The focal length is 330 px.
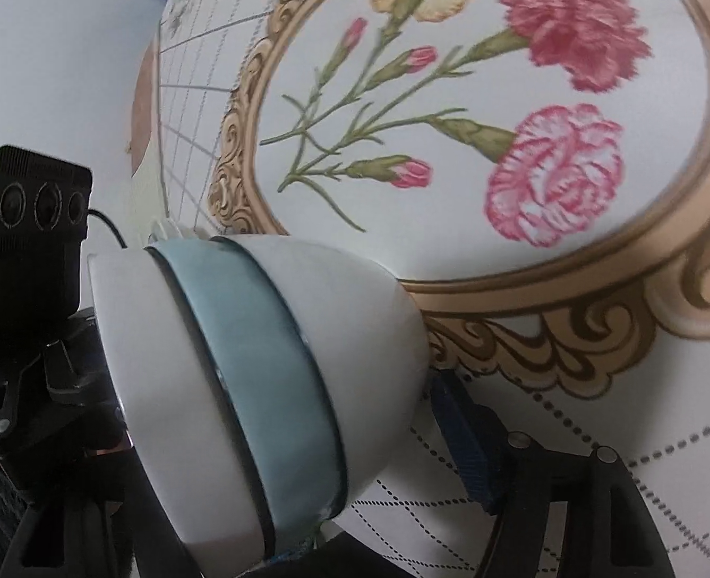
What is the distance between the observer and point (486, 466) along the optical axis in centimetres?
7.1

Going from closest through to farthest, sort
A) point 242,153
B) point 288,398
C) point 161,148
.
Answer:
point 288,398, point 242,153, point 161,148

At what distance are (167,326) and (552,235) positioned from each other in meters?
0.094

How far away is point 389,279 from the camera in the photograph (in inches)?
4.40

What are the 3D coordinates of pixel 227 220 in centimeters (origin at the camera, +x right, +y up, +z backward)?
(-9.2, 4.9, -21.9)

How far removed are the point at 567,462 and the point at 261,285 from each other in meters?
0.096

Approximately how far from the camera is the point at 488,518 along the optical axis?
0.105 meters

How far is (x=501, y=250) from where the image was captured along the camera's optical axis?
0.087 m

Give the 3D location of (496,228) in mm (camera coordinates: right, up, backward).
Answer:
(41, 17, -87)

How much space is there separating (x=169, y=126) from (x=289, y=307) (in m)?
0.366

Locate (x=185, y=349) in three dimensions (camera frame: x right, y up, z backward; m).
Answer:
(-0.032, -0.012, -0.055)

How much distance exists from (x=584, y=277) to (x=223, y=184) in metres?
0.223

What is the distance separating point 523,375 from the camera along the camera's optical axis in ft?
0.292

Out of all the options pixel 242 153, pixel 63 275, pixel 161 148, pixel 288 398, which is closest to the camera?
pixel 288 398

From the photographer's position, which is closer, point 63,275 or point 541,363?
point 541,363

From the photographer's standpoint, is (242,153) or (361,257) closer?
(361,257)

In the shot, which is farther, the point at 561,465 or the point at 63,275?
the point at 63,275

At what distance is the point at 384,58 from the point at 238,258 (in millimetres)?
88

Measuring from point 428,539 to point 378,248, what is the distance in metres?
0.154

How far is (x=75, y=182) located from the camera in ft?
0.369

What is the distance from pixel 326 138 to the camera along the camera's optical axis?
128 millimetres

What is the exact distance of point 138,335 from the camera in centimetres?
5.3

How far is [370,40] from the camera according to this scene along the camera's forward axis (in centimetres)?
9.8
